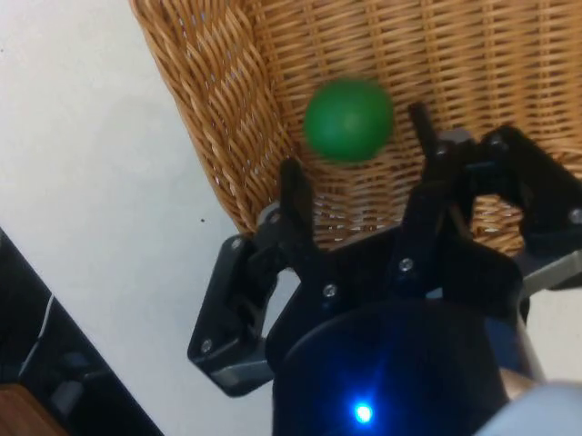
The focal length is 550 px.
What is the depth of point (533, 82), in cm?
26.9
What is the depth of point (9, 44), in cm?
33.1
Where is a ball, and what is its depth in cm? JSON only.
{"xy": [348, 122], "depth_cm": 24.9}
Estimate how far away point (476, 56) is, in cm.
26.8
